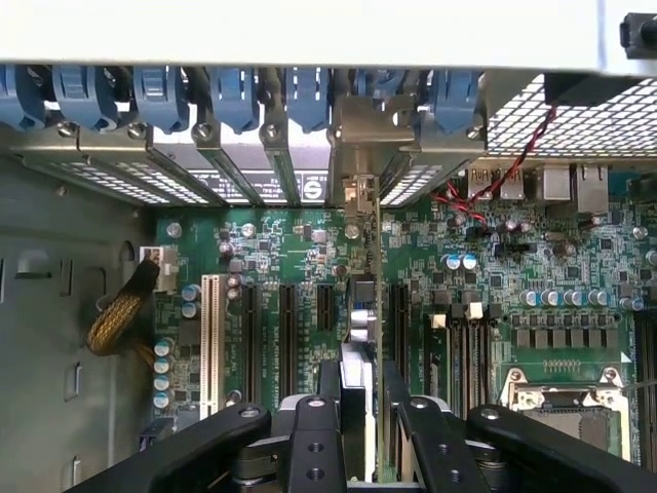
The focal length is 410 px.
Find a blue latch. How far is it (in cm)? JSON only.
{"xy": [160, 95], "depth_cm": 10.6}
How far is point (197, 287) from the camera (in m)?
0.224
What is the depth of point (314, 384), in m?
0.224
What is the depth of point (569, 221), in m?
0.233
